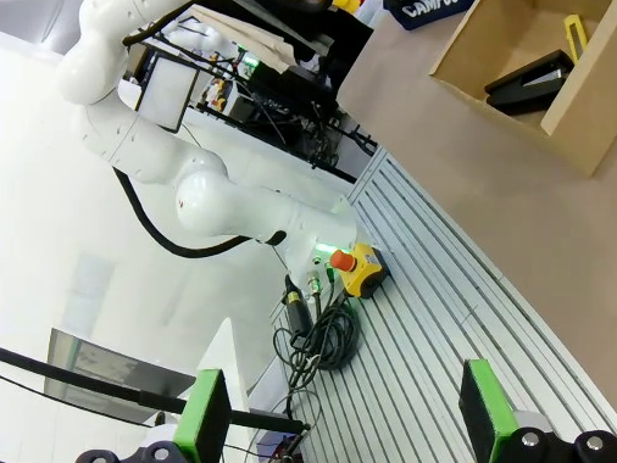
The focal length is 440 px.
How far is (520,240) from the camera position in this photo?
17.16 inches

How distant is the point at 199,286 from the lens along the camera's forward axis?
217.9cm

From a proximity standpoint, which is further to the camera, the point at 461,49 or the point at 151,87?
the point at 151,87

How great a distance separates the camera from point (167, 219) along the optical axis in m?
1.926

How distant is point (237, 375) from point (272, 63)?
1383 millimetres

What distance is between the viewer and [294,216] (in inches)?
36.06

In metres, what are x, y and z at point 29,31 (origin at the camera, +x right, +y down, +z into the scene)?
(-2.370, -1.698, 2.946)

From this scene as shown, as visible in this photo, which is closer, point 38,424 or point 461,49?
point 461,49

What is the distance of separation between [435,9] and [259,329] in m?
2.042

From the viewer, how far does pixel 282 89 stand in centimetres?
285.0

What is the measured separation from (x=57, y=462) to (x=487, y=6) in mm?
2051

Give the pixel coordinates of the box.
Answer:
[592, 79]

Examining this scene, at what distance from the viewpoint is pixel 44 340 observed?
2.111m

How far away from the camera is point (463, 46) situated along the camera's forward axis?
1.689 ft

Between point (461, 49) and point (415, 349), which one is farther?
point (415, 349)

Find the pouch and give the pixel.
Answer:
[434,1]

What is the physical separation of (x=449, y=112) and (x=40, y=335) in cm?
235.9

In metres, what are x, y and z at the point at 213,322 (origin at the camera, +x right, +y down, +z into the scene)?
(-0.512, 0.484, 2.313)

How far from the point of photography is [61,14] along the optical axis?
3.489 m
